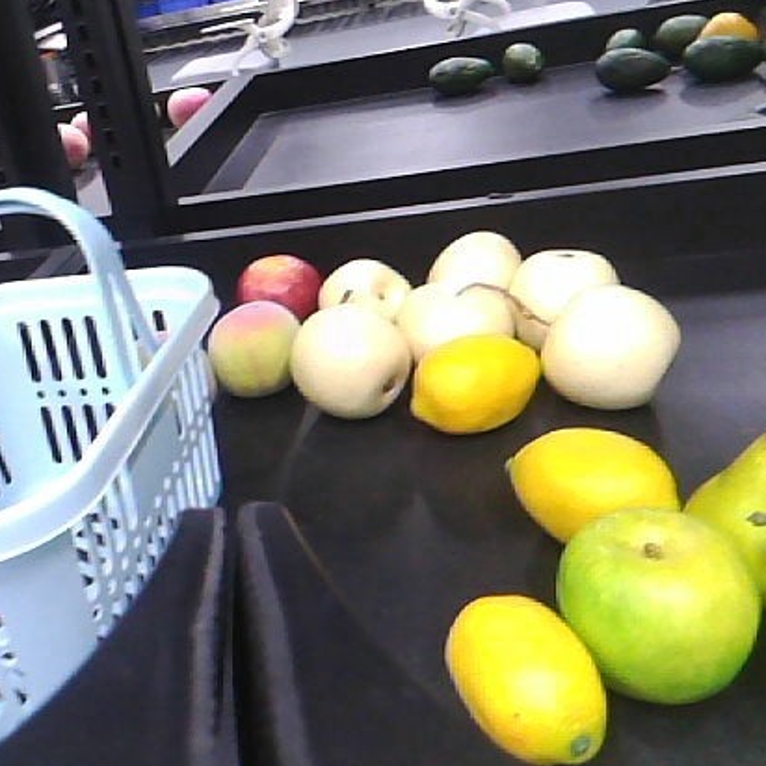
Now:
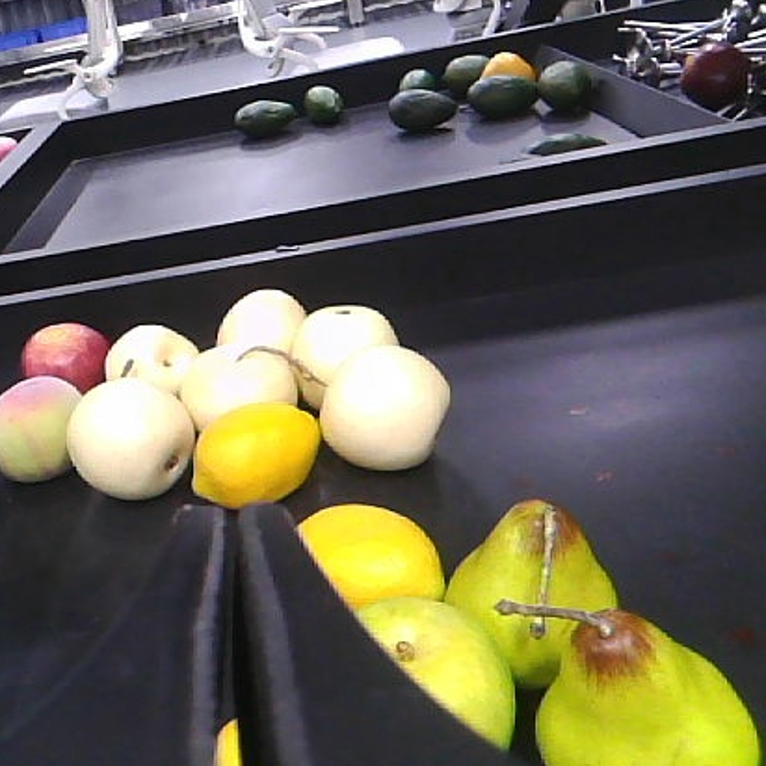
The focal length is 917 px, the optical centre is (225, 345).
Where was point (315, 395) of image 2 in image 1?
[532, 333]
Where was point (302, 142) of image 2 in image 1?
[499, 99]
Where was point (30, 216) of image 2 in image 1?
[224, 163]
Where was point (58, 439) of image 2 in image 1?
[278, 358]
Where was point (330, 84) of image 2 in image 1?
[530, 41]
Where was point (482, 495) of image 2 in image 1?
[708, 439]
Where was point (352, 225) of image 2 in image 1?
[562, 177]
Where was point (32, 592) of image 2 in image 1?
[258, 489]
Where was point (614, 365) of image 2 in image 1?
out of view
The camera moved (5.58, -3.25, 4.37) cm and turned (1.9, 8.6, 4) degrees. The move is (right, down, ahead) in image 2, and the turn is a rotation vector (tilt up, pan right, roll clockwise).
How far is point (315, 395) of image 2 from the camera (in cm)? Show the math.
Match in image 1: (532, 333)
Lens distortion: small
Without the rotation = (532, 333) rotated by (-1.9, -8.6, -4) degrees = (385, 347)
Shift in x = 385 − 315 = 70 px
Pixels from centre = 385 − 225 = 160 px
Depth = (focal length × move right − pixels from centre × move ahead) / shift = (917 × 5.58 − 160 × 4.37) / 70 = (5116.86 − 699.2) / 70 = 4417.66 / 70 = 63.1 cm
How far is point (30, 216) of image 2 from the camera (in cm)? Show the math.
Match in image 1: (224, 163)
Lens distortion: small
Without the rotation = (224, 163) rotated by (-1.9, -8.6, -4) degrees = (74, 198)
Shift in x = 74 − 30 = 44 px
Pixels from centre = 74 − 225 = -151 px
Depth = (focal length × move right − pixels from centre × move ahead) / shift = (917 × 5.58 − (-151) × 4.37) / 44 = (5116.86 − (-659.87)) / 44 = 5776.73 / 44 = 131.3 cm
